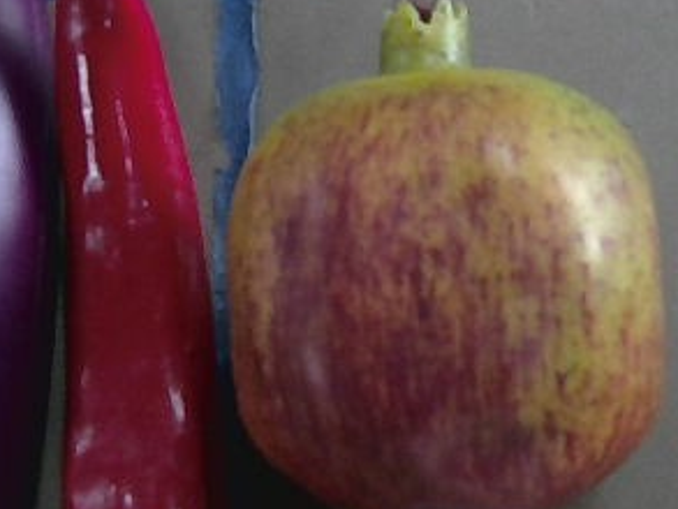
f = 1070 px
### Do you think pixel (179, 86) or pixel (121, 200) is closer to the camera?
Pixel (121, 200)

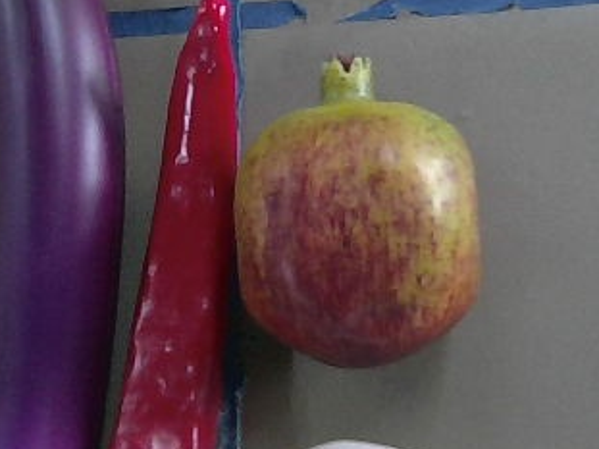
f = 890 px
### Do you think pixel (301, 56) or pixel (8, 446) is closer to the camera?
Pixel (8, 446)

